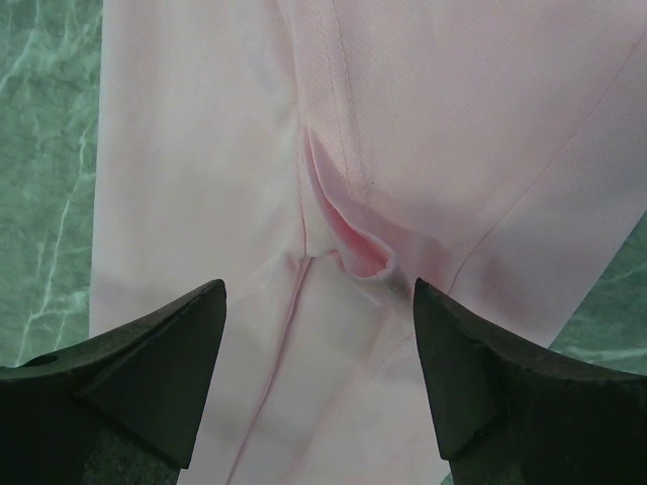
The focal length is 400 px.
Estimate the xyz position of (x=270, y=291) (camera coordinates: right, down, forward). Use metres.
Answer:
(-0.033, 0.028, 0.216)

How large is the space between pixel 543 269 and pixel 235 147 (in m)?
0.149

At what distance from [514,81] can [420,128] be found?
37 millimetres

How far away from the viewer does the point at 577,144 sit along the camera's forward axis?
0.144m

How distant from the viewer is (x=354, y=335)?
20.7 centimetres

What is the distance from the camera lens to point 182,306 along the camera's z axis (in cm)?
11.2

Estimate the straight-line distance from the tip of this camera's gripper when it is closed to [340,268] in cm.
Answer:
4.8

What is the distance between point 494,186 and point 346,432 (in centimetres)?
16.4

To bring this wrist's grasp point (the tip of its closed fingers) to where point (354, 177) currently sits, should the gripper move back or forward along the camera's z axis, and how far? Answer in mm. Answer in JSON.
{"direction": "forward", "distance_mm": 29}

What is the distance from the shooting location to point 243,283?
0.723ft

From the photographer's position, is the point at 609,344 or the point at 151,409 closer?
the point at 151,409

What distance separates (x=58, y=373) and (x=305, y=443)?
215 mm

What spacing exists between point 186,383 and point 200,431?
0.205 m

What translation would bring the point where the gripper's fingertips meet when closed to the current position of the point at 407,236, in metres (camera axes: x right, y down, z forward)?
(0.040, -0.020, 0.030)

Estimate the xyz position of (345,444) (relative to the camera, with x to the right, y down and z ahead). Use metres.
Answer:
(0.008, 0.122, 0.237)

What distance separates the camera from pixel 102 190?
23.4 centimetres

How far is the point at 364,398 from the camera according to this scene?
0.220m

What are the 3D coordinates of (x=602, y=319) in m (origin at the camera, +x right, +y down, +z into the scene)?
(0.111, 0.033, 0.162)

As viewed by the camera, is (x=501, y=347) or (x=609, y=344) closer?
(x=501, y=347)

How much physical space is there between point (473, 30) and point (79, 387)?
15.8 centimetres

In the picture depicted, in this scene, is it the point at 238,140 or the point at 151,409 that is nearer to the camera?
the point at 151,409

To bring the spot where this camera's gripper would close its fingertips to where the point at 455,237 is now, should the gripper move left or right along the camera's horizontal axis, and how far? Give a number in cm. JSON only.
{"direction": "right", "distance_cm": 5.9}

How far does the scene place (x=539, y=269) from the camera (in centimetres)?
16.4

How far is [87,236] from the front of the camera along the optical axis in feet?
0.831

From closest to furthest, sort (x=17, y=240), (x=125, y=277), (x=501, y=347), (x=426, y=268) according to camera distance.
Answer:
(x=501, y=347) → (x=426, y=268) → (x=125, y=277) → (x=17, y=240)

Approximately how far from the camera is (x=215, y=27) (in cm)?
17.6

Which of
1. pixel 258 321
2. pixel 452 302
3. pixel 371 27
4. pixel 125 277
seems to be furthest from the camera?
pixel 125 277
